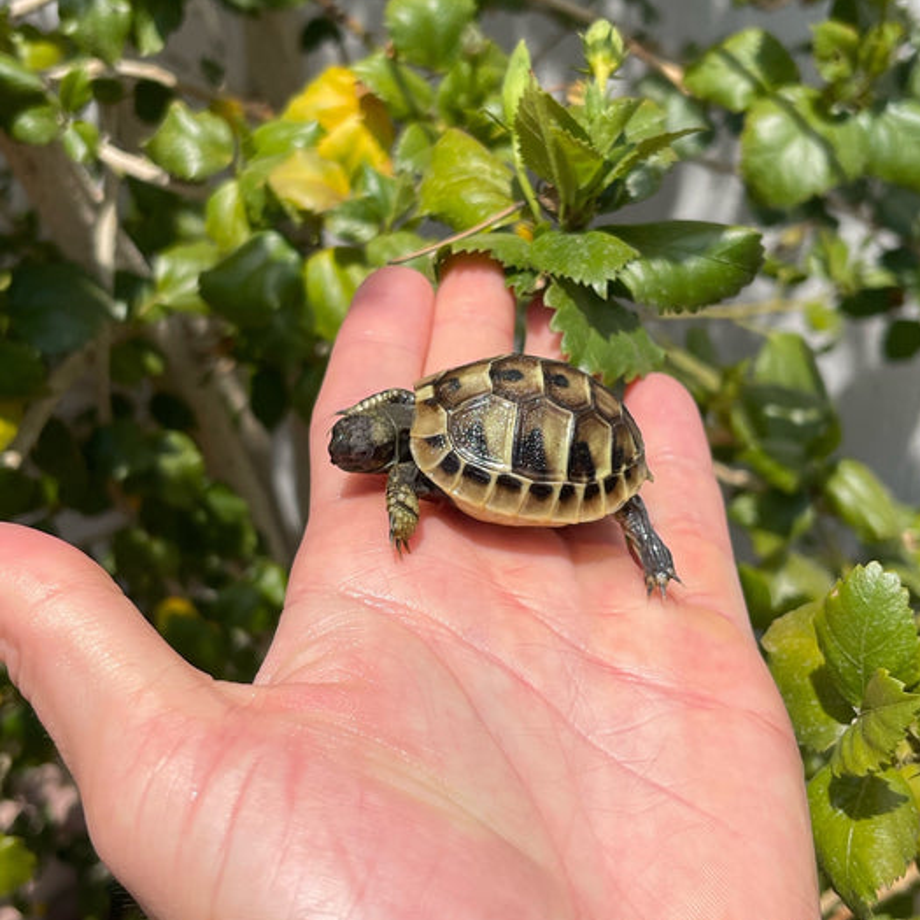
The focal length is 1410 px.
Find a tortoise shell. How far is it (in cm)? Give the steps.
Location: (526, 442)
Endpoints: (414, 416), (649, 470)
Size in pixels = sqrt((649 - 414)**2 + (470 - 416)**2) = 241 px
Actual size ~ 3.8 cm
Depth = focal length * actual size / size in pixels = 1410 * 3.8 / 241 = 22.2 cm
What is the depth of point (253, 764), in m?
0.17
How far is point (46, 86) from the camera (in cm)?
22.3
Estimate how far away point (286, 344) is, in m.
0.23
